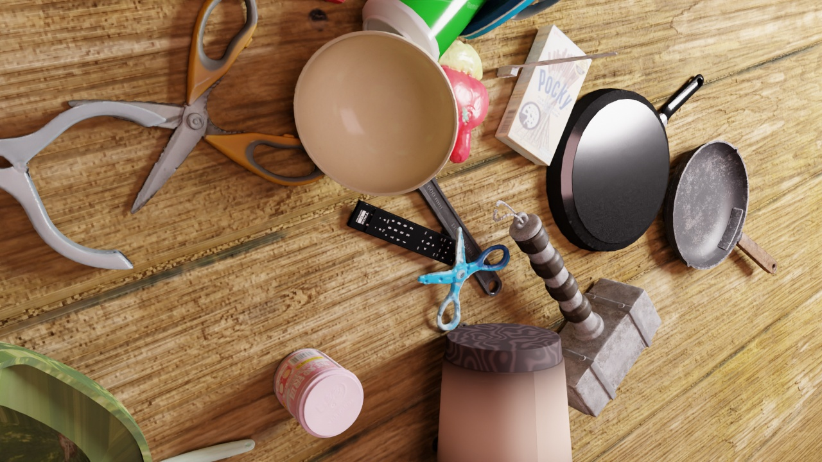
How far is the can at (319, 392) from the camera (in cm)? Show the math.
Edges: (285, 357), (352, 424)
Actual size across the line of sight: about 9.4 cm
Size in pixels = sqrt((352 - 285)^2 + (424 - 357)^2) = 95 px
Focal length: about 590 px
Distance from the camera = focal length * actual size / size in pixels = 590 * 9.4 / 95 = 58.4 cm
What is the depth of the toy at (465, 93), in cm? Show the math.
Edges: (454, 40), (468, 157)
Actual size across the line of sight: about 12.8 cm
Size in pixels = sqrt((468 - 454)^2 + (157 - 40)^2) = 118 px
Distance from the camera = focal length * actual size / size in pixels = 590 * 12.8 / 118 = 64.0 cm
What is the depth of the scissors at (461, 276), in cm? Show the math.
Edges: (503, 245), (437, 326)
Actual size across the line of sight: about 12.3 cm
Size in pixels = sqrt((503 - 437)^2 + (326 - 245)^2) = 104 px
Distance from the camera = focal length * actual size / size in pixels = 590 * 12.3 / 104 = 69.8 cm
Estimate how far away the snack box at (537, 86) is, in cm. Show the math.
Edges: (568, 37), (520, 154)
Actual size across the line of sight: about 15.6 cm
Size in pixels = sqrt((568 - 520)^2 + (154 - 37)^2) = 126 px
Distance from the camera = focal length * actual size / size in pixels = 590 * 15.6 / 126 = 73.0 cm
